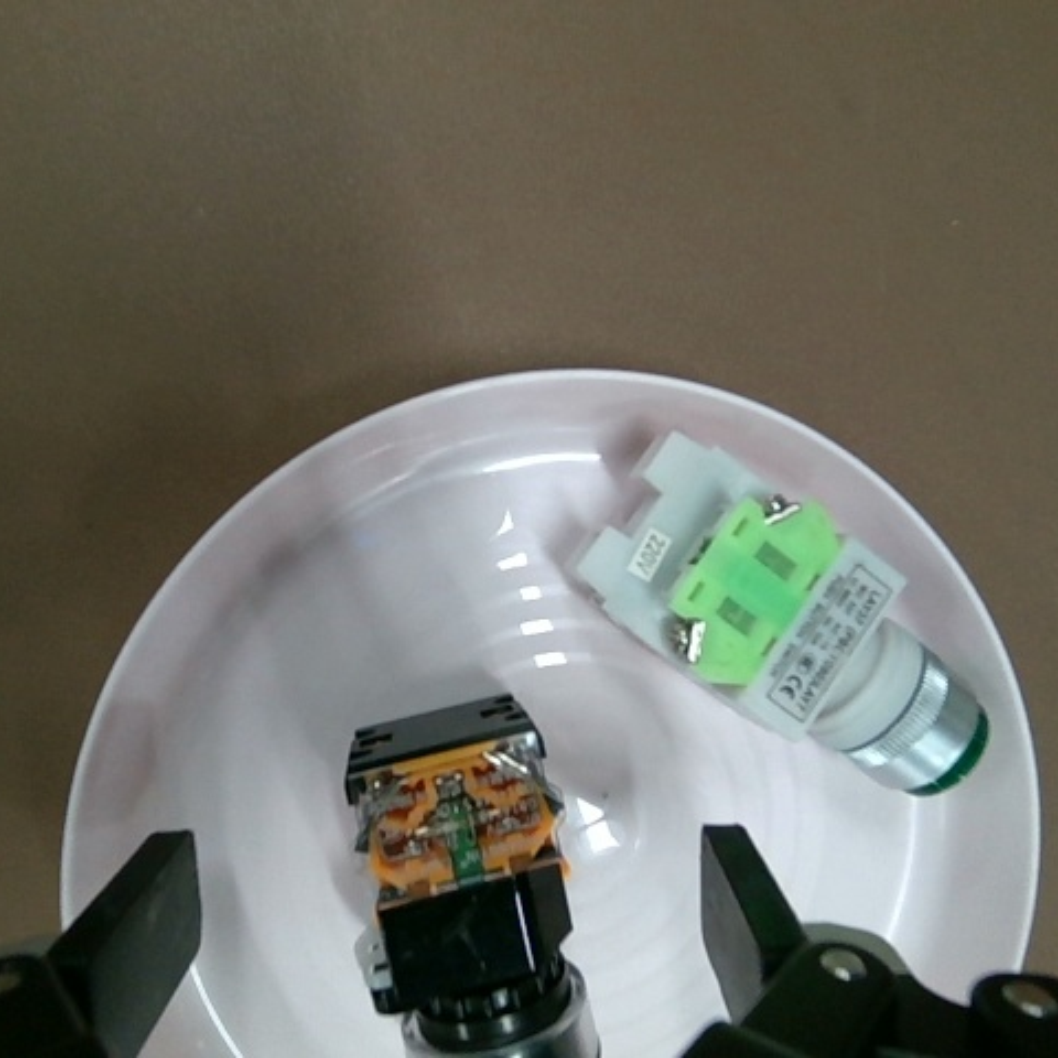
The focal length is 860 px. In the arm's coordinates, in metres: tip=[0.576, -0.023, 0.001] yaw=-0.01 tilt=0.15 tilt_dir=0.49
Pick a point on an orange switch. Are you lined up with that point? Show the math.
Orange switch: at (459, 847)
Where the gripper would land: (449, 843)
Gap right in the image ≈ 0.000 m
Gap up in the image ≈ 0.008 m
Image right, in the arm's axes = (cos(yaw), sin(yaw)) = (cos(-0.01), sin(-0.01)) = (1.000, -0.010)
Image up, in the arm's axes = (-sin(yaw), cos(yaw)) = (0.010, 1.000)
Move = gap right × image right + gap up × image up = 0.000 × (1.000, -0.010) + 0.008 × (0.010, 1.000) = (0.000, 0.008) m
Goal = tip + move = (0.576, -0.023) + (0.000, 0.008) = (0.576, -0.015) m
Distance to move = √(0.000² + 0.008²) = 0.008 m
Lined up (within 0.02 m)? 0.008 < 0.02, so yes
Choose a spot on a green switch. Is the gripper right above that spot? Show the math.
Green switch: at (787, 629)
Where the gripper would land: (449, 843)
Gap right in the image ≈ 0.058 m
Gap up in the image ≈ 0.044 m
Image right, in the arm's axes = (cos(yaw), sin(yaw)) = (cos(-0.01), sin(-0.01)) = (1.000, -0.010)
Image up, in the arm's axes = (-sin(yaw), cos(yaw)) = (0.010, 1.000)
Move = gap right × image right + gap up × image up = 0.058 × (1.000, -0.010) + 0.044 × (0.010, 1.000) = (0.058, 0.043) m
Goal = tip + move = (0.576, -0.023) + (0.058, 0.043) = (0.634, 0.020) m
Distance to move = √(0.058² + 0.043²) = 0.072 m
Lined up (within 0.02 m)? 0.072 ≥ 0.02, so no
